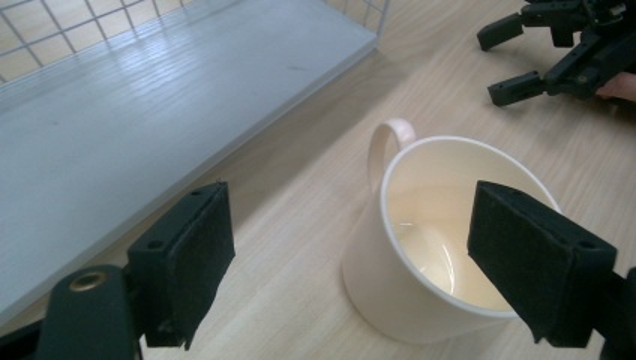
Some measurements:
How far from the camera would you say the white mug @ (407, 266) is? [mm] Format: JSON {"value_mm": 118}
